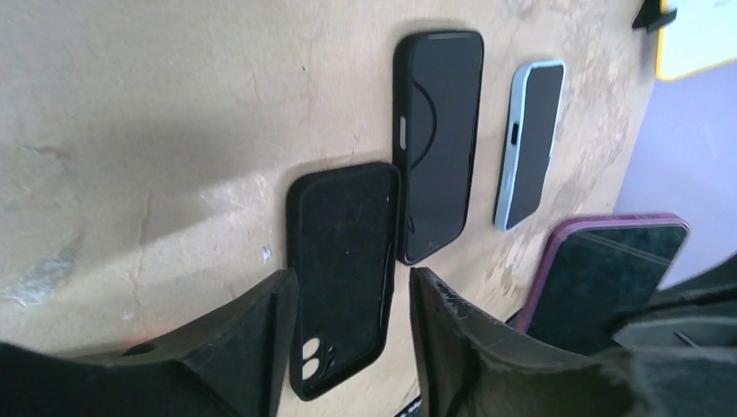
Q: Are the camera and the case at x=354, y=279 separated by more than 9.8 cm?
[A] Yes
[B] No
A: A
Q: When you look at this photo, can you tell me which of the two, the point at x=500, y=154 or the point at x=24, y=69, is positioned farther away from the camera that took it?
[A] the point at x=500, y=154
[B] the point at x=24, y=69
A: A
Q: Depth of the point at x=25, y=258 from the viewer?
[A] 12.6 cm
[B] 23.4 cm
A: A
Q: What is the distance between the camera and the point at x=499, y=110?
[A] 29.8 cm
[B] 16.7 cm
A: A
Q: What is the depth value of the point at x=507, y=262?
[A] 82.2 cm
[B] 10.9 cm
[C] 41.9 cm
[D] 21.4 cm
A: C
Q: What's the depth of the point at x=109, y=265 in this frame?
[A] 14.4 cm
[B] 30.0 cm
A: A
